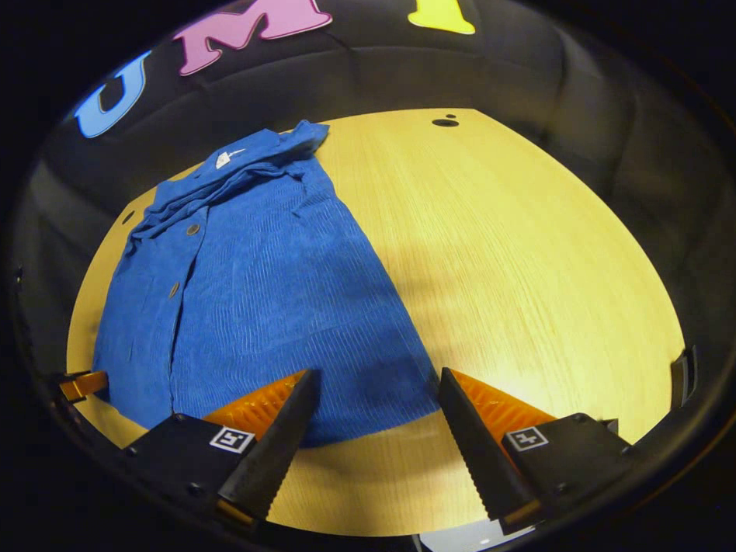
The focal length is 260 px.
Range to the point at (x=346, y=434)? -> 12.5 cm
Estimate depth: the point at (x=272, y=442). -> 7.0 cm
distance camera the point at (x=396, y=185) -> 27.2 cm
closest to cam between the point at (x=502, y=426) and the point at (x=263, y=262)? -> The point at (x=502, y=426)
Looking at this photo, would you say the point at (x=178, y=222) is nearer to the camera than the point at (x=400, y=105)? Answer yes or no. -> Yes
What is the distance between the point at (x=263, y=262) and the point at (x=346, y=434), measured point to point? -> 17.7 cm
